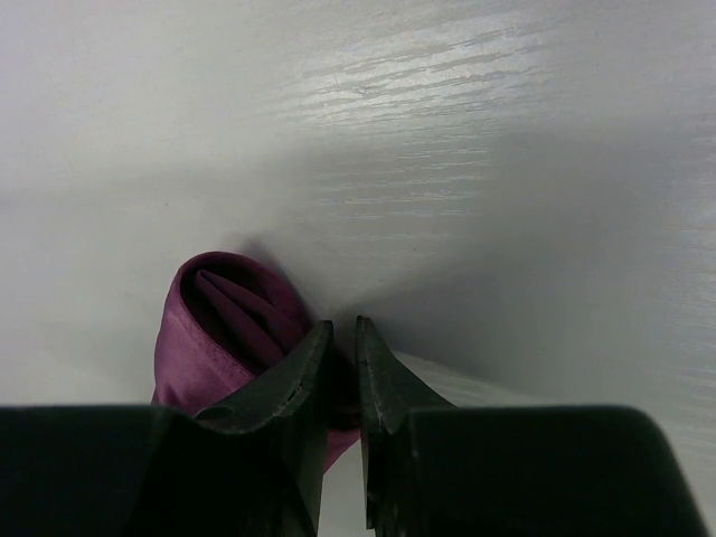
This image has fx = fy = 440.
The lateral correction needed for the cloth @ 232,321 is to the left.
